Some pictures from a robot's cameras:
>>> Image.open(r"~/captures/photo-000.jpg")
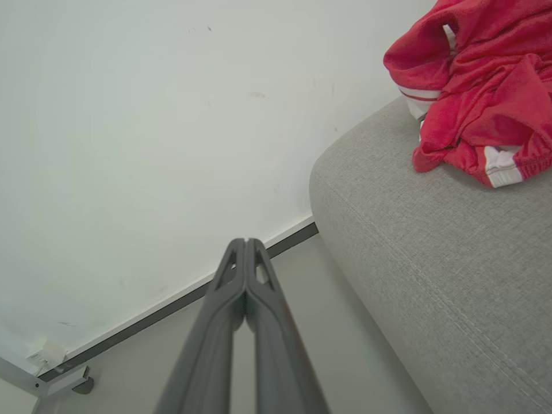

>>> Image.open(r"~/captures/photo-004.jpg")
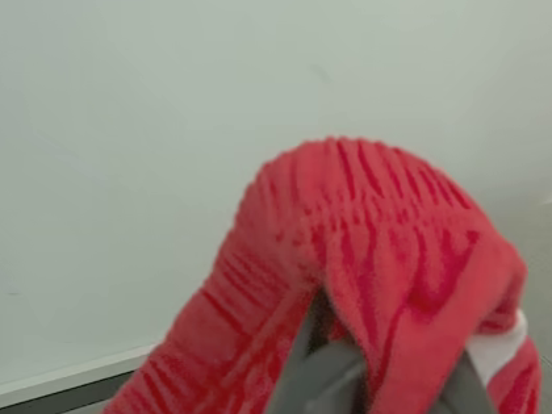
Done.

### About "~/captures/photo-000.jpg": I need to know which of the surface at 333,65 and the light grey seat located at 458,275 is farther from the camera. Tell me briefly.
The surface at 333,65, by depth.

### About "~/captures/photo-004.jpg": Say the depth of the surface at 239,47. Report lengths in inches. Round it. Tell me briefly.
It's 28 in away.

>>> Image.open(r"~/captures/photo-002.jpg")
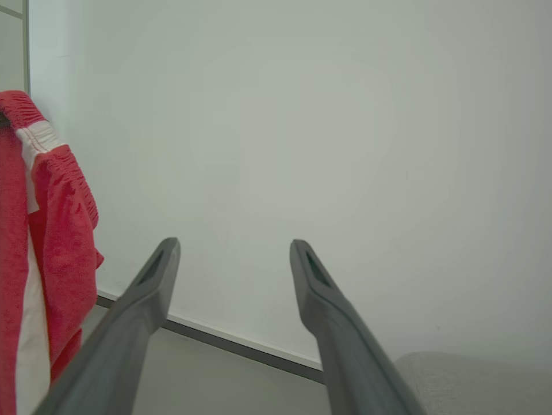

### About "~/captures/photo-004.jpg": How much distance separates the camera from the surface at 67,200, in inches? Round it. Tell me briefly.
28 in.

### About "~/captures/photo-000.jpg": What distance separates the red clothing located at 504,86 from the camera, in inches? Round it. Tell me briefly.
9 in, roughly.

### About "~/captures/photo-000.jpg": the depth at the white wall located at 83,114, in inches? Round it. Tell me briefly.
24 in or so.

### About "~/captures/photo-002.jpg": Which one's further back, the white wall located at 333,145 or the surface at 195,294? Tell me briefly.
That's the surface at 195,294.

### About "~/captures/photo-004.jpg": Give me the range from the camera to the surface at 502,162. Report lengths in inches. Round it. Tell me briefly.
I'd estimate 41 in.

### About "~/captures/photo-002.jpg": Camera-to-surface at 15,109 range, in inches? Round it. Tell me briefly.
The depth is 6 in.

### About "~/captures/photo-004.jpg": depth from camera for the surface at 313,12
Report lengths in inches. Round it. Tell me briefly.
The depth is 29 in.

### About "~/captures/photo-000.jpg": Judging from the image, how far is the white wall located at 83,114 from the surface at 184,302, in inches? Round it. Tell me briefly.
Looks like 24 in.

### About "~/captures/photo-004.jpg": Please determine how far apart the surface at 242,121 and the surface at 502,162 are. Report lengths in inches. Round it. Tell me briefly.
About 20 in, straight-line.

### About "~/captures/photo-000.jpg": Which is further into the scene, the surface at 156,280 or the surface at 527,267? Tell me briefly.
Looks like the surface at 156,280.

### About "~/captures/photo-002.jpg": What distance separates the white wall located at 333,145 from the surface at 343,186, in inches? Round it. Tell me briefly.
4 in or so.

